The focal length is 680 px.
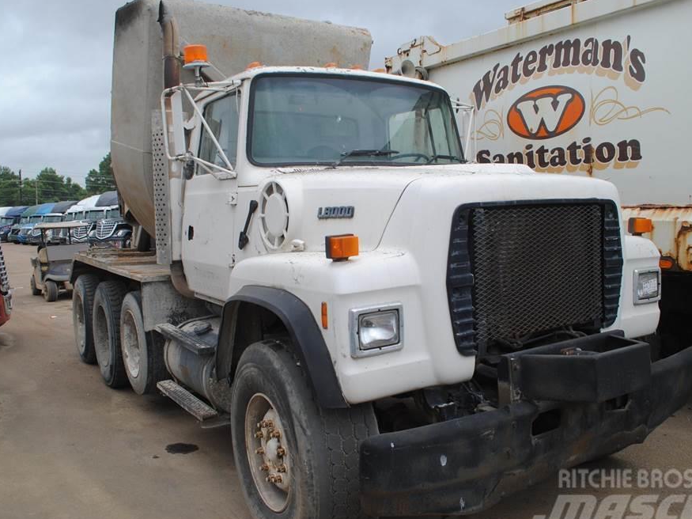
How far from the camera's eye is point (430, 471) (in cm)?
283

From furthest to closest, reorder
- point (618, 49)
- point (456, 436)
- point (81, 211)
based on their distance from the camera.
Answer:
point (81, 211) → point (618, 49) → point (456, 436)

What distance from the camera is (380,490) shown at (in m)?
2.81

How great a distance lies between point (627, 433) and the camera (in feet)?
11.3

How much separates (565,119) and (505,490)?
3.83 metres

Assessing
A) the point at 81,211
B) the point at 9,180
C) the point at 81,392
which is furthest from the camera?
the point at 9,180

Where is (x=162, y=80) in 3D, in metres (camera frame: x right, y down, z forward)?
(-1.58, -1.54, 5.83)

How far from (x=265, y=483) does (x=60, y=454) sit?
2.03 meters

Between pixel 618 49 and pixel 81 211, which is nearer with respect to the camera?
pixel 618 49

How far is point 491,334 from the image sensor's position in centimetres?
324

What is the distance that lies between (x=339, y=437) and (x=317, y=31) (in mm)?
4380

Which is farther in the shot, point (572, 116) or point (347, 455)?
point (572, 116)

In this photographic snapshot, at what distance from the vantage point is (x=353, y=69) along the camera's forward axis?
15.9ft

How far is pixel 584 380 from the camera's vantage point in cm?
294

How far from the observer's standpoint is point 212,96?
4747 millimetres

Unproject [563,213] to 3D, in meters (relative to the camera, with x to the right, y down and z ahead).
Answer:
(1.11, -0.24, 3.46)

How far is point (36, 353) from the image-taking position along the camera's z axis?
8.33m

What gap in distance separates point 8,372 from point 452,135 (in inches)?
215

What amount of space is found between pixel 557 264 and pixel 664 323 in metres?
2.76

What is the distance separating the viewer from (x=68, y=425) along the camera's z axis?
18.1 ft

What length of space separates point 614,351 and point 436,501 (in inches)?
40.5

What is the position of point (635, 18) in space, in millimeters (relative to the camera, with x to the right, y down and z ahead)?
(2267, -1886, 5308)

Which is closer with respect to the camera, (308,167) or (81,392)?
(308,167)
